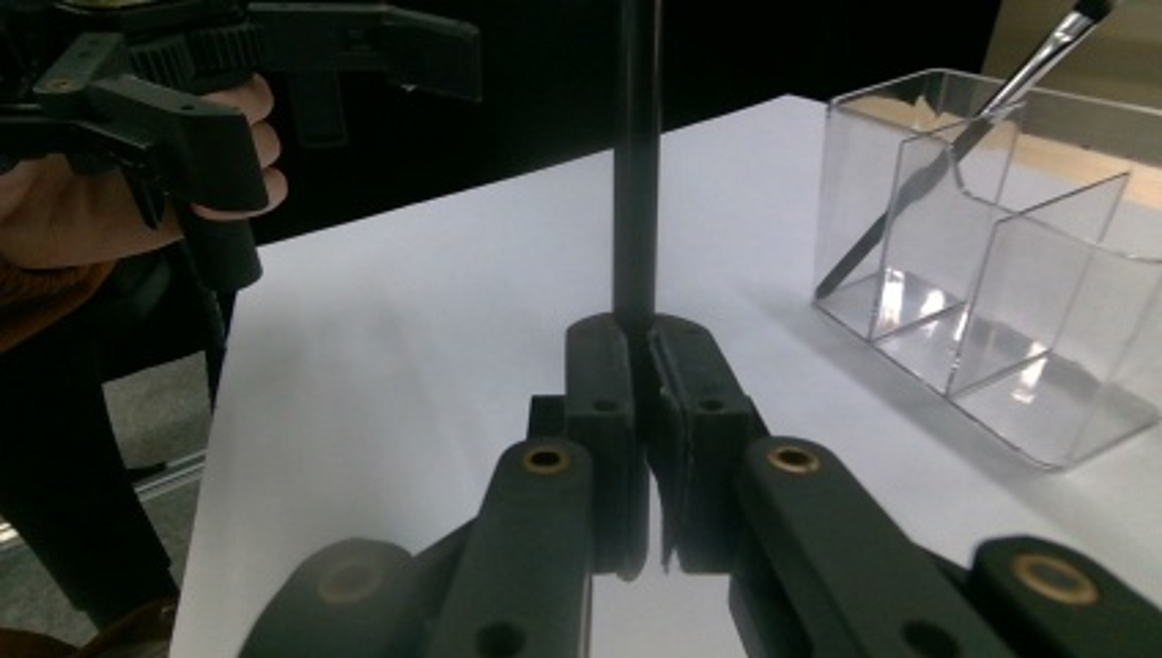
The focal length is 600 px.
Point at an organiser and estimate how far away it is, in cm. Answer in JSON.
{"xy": [990, 239], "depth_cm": 18.5}
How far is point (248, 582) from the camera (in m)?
0.220
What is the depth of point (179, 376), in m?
1.590
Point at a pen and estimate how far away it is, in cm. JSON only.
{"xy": [1026, 78], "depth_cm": 21.7}
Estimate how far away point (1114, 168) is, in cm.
20.2
